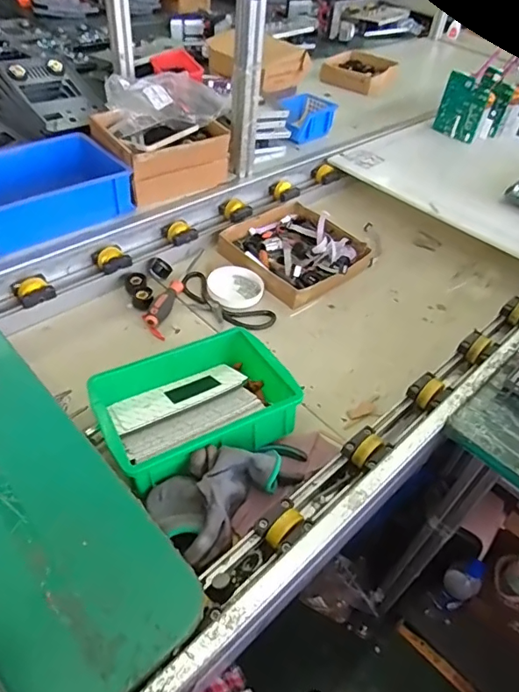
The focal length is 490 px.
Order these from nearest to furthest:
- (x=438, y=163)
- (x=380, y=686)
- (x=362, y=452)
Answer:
(x=362, y=452), (x=380, y=686), (x=438, y=163)

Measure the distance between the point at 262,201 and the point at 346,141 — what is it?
0.33m

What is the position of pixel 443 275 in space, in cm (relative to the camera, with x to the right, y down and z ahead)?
(37.4, -14.4, 100.2)

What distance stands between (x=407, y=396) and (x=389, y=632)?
0.72 metres

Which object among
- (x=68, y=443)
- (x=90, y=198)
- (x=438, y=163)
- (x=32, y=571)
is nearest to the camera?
(x=32, y=571)

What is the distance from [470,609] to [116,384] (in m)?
0.96

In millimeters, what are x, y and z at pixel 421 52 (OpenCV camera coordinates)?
(660, -1196, 2002)

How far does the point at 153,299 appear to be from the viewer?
83.3 cm

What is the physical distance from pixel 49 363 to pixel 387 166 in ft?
2.88

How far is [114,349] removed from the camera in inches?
31.44

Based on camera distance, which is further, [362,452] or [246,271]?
[246,271]

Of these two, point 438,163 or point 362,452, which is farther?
point 438,163

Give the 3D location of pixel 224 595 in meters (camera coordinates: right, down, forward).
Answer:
(-0.035, 0.255, 0.507)

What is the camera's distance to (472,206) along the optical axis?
109.2 centimetres

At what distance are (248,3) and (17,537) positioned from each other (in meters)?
0.87

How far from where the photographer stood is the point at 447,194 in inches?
44.44

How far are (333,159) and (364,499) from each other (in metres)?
0.88

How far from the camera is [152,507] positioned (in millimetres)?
577

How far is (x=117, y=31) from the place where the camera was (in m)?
1.13

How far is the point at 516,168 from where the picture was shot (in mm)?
1212

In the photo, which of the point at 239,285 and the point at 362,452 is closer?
the point at 362,452

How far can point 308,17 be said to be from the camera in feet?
6.09

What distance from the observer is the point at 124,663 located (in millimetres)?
419
